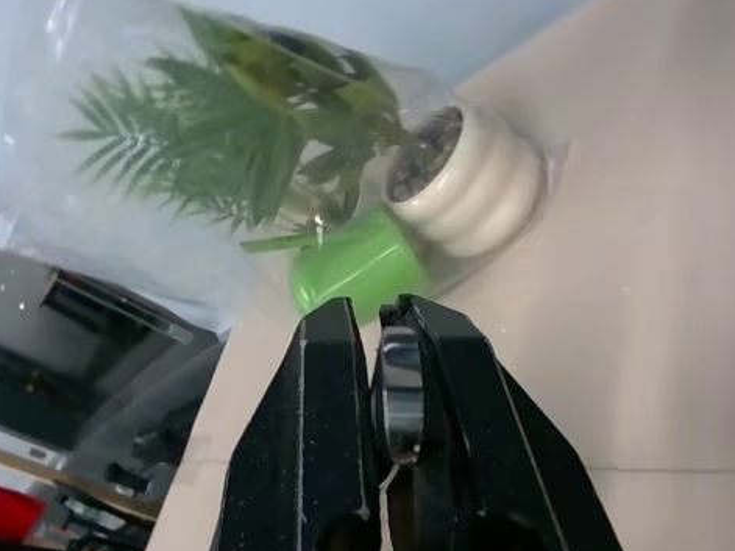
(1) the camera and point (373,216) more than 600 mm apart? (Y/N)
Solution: N
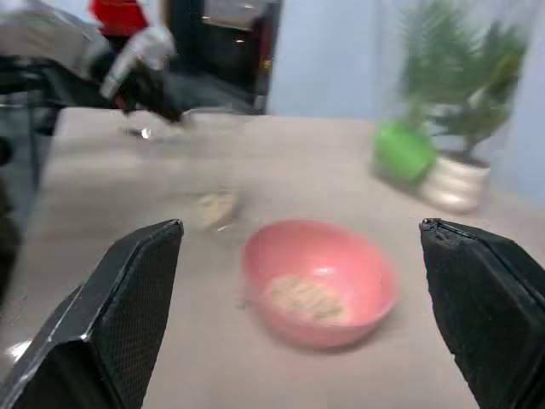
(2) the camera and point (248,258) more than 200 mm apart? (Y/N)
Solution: Y
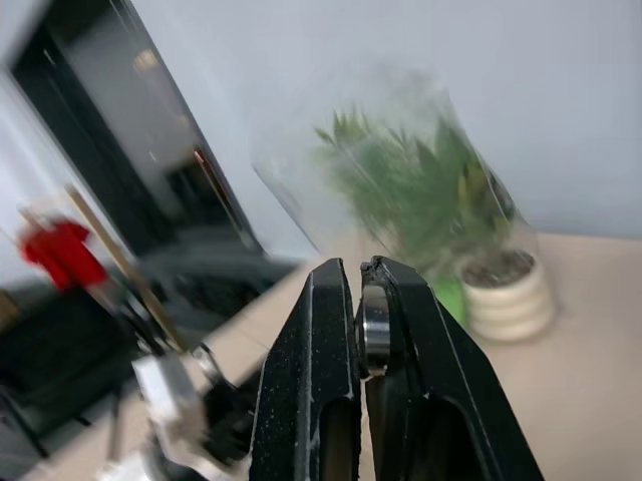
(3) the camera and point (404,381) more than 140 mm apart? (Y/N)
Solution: N
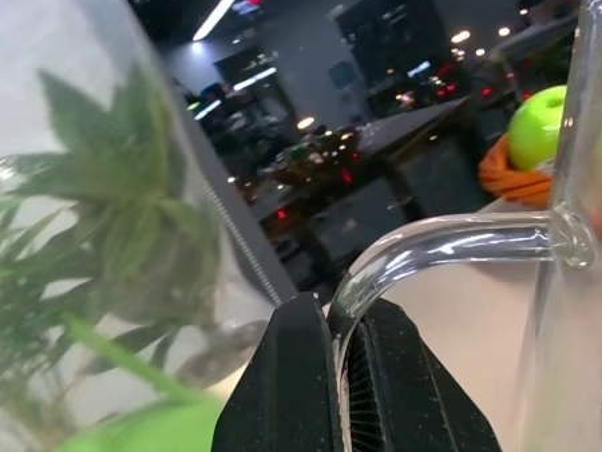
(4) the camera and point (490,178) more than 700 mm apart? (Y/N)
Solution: N
